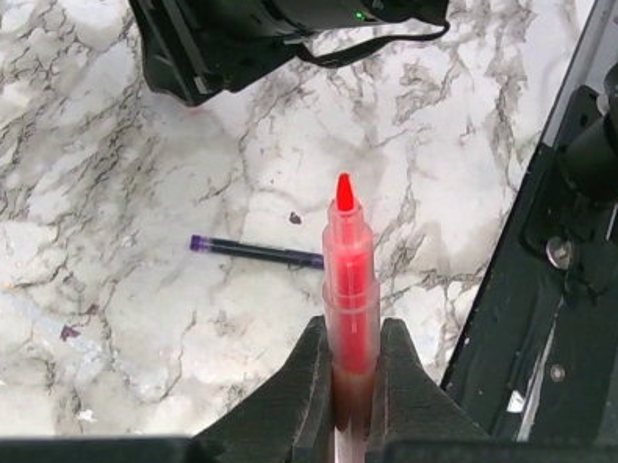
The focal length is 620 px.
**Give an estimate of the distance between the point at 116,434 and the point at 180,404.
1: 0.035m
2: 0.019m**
1

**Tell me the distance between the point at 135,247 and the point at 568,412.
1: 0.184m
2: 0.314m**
2

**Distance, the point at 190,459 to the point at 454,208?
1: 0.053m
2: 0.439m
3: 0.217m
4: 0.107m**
2

